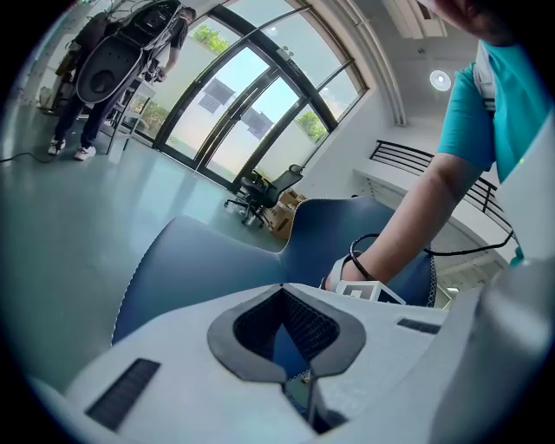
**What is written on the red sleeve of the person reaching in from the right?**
The sleeve on the right is teal rather than red, and no writing can be made out on it.

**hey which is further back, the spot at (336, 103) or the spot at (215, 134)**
the spot at (336, 103)

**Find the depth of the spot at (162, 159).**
approximately 1.48 m

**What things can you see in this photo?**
In view are a blue seat with pale stitching, a black wheeled office chair, cardboard boxes, glass doors, a railing, a person's arm in a teal sleeve, another person standing at the back, and part of the gripper.

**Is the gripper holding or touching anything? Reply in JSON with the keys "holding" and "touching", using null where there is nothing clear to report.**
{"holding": null, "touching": null}

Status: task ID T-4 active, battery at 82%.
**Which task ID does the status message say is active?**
The active task ID is T-4.

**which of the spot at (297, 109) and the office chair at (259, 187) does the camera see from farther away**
the spot at (297, 109)

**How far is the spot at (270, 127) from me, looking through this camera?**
approximately 2.15 m

